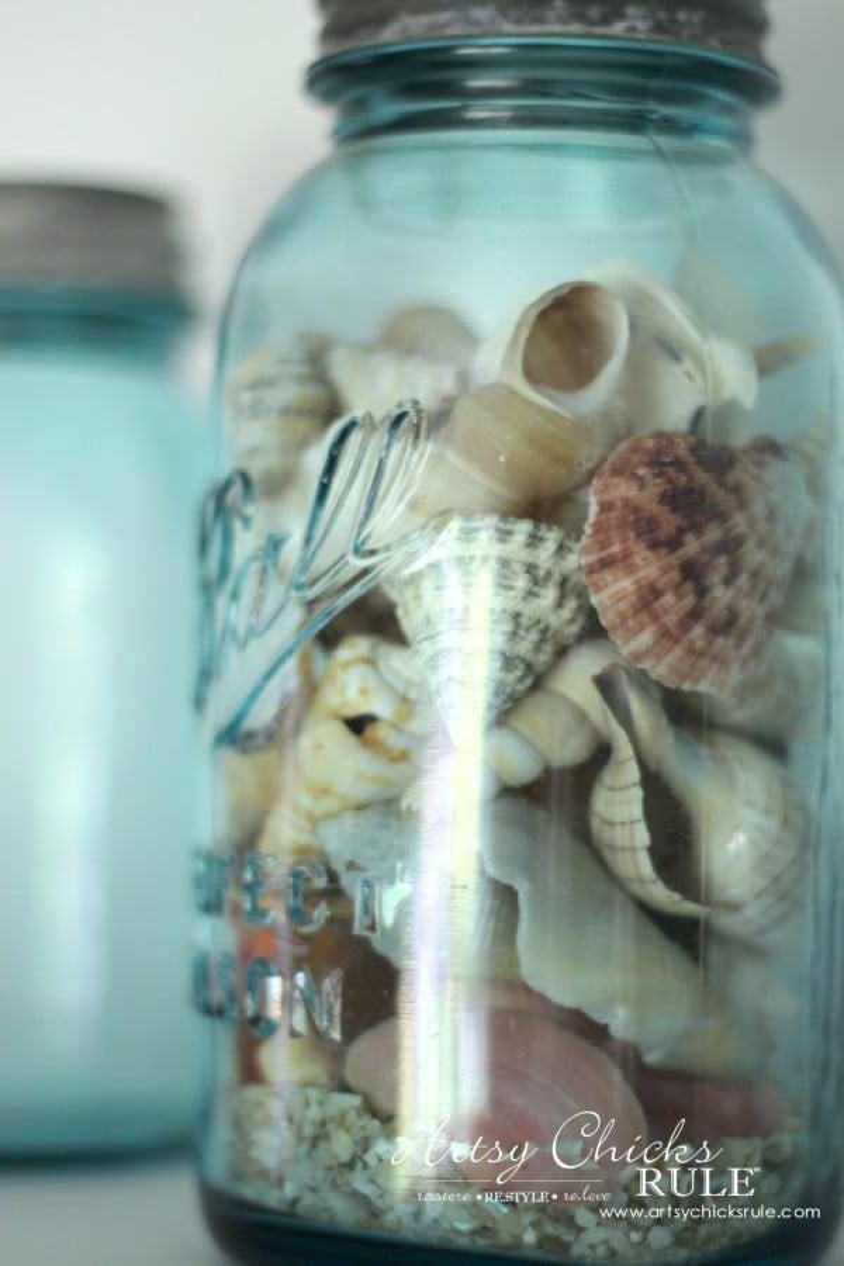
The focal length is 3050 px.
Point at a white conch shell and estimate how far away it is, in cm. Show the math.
Pixel: (716, 810)
Opposite edges: (595, 678), (787, 923)
Size in the image = sqrt((787 - 595)^2 + (923 - 678)^2) = 311 px
Physical size: about 4.7 cm
Distance = focal length * physical size / size in the image = 3050 * 4.7 / 311 = 46.1 cm
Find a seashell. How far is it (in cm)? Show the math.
Pixel: (505, 1097)
Opposite edges: (350, 1050), (640, 1140)
Size in the image = sqrt((640 - 350)^2 + (1140 - 1050)^2) = 304 px
Physical size: about 4.6 cm
Distance = focal length * physical size / size in the image = 3050 * 4.6 / 304 = 46.2 cm
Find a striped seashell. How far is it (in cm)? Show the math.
Pixel: (694, 554)
Opposite edges: (674, 687), (713, 445)
Size in the image = sqrt((713 - 674)^2 + (687 - 445)^2) = 245 px
Physical size: about 3.7 cm
Distance = focal length * physical size / size in the image = 3050 * 3.7 / 245 = 46.1 cm
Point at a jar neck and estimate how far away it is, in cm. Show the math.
Pixel: (545, 89)
Opposite edges: (308, 85), (777, 93)
Size in the image = sqrt((777 - 308)^2 + (93 - 85)^2) = 469 px
Physical size: about 7.4 cm
Distance = focal length * physical size / size in the image = 3050 * 7.4 / 469 = 48.1 cm
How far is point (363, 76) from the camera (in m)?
0.489
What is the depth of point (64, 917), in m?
0.609
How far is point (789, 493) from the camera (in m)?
0.479
